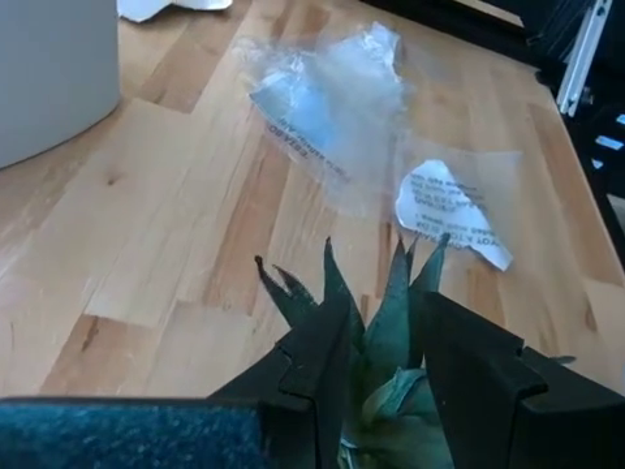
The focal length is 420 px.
Input: Quick one: how much further out is the spot at (x=112, y=31) than the spot at (x=383, y=366) in cm?
Output: 13.9
Input: Next, the distance between the spot at (x=300, y=379) and the spot at (x=320, y=418). Answer in cm.
Output: 0.7
Input: Compute the depth of the spot at (x=300, y=379) in camera coordinates. Answer in cm.
Output: 6.3
